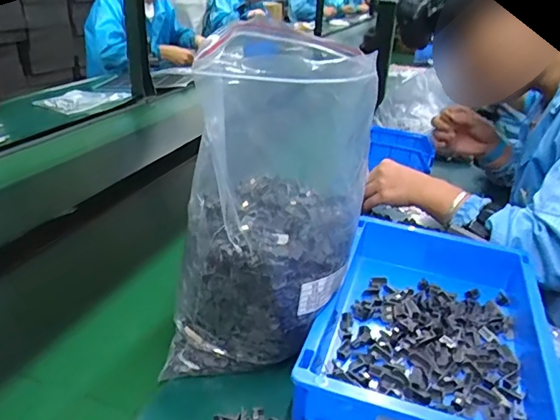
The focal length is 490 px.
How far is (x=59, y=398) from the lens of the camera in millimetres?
441

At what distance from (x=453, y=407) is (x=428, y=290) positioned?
181 mm

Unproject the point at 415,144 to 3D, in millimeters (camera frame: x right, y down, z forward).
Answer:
(278, -135, 1009)

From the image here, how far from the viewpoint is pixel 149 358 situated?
48.3cm

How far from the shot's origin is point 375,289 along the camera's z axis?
0.590m

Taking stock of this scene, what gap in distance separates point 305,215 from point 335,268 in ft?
0.190

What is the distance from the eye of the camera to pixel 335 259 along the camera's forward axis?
17.59 inches

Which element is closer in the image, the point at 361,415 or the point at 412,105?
the point at 361,415

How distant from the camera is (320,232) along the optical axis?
17.80 inches

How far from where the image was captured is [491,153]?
93.1cm

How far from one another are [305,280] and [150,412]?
0.576 ft

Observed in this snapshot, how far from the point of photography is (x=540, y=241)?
0.607 meters

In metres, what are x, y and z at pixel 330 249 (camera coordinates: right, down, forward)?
(0.046, 0.036, 0.447)

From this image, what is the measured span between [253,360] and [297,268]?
11.3 cm

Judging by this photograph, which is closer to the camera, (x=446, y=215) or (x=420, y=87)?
(x=446, y=215)

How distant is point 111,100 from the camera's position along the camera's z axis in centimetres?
144.1

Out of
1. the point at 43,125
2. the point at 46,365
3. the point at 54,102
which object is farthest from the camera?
the point at 54,102

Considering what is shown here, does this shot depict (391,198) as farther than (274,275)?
Yes

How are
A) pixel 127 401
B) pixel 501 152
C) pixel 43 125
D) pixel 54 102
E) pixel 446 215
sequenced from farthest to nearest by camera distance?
pixel 54 102 > pixel 43 125 > pixel 501 152 > pixel 446 215 > pixel 127 401

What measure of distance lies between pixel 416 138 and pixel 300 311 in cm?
68.0

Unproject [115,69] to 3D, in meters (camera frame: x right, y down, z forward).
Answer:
(-0.674, -0.575, 2.018)

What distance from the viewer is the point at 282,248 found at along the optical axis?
41.6cm

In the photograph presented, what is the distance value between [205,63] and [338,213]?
20.6 centimetres
